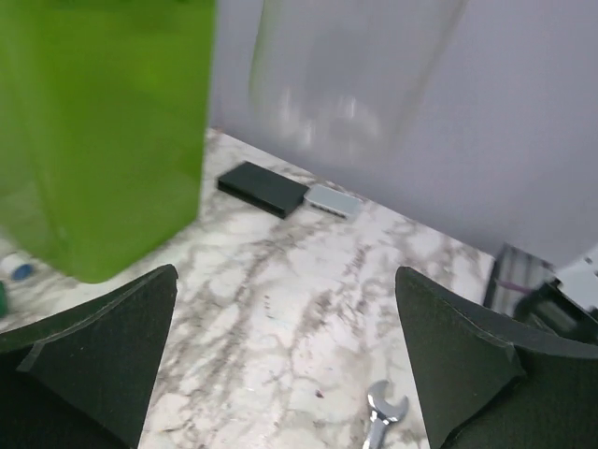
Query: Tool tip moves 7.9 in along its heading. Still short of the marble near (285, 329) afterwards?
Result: no
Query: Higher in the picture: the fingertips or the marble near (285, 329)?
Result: the fingertips
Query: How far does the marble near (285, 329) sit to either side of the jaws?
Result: left by 1.5 cm
